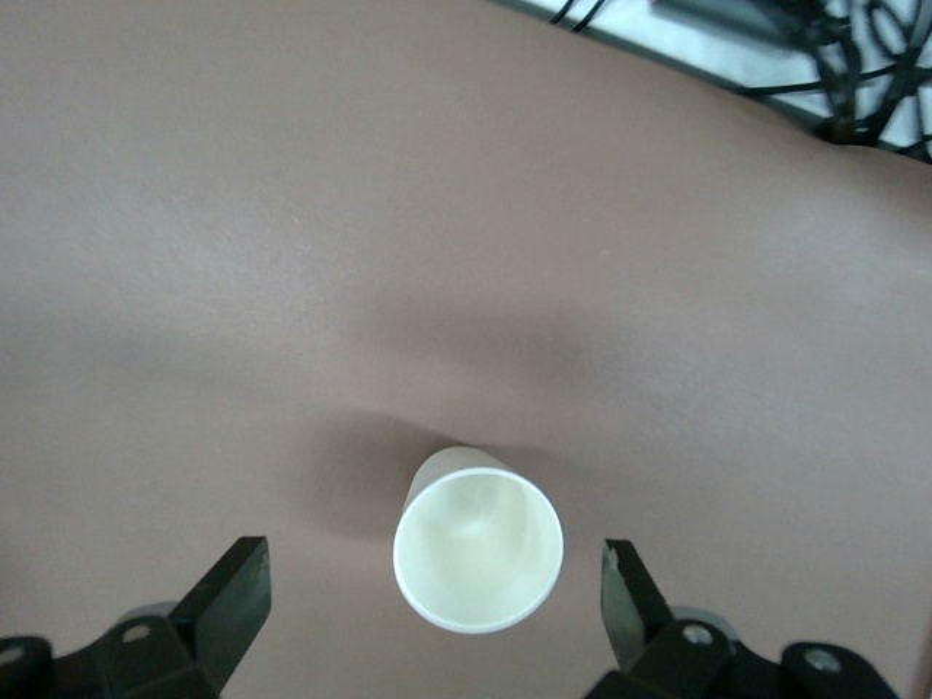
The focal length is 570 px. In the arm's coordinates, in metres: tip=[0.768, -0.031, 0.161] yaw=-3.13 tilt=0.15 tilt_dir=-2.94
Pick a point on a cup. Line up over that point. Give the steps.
Cup: pixel (476, 535)
Spot straight below the gripper: (412, 446)
Error right in the image: about 0.036 m
Error up in the image: about -0.051 m
Image right, in the arm's axes = (cos(yaw), sin(yaw)) = (cos(-3.13), sin(-3.13)) = (-1.000, -0.012)
Image up, in the arm's axes = (-sin(yaw), cos(yaw)) = (0.012, -1.000)
Move = error right * image right + error up * image up = 0.036 * (-1.000, -0.012) + (-0.051) * (0.012, -1.000) = (-0.037, 0.051) m
Target = tip + move = (0.768, -0.031) + (-0.037, 0.051) = (0.731, 0.020) m
Distance to move = sqrt((-0.037)^2 + 0.051^2) = 0.063 m
Lined up already (within 0.02 m)? 0.063 >= 0.02, so no
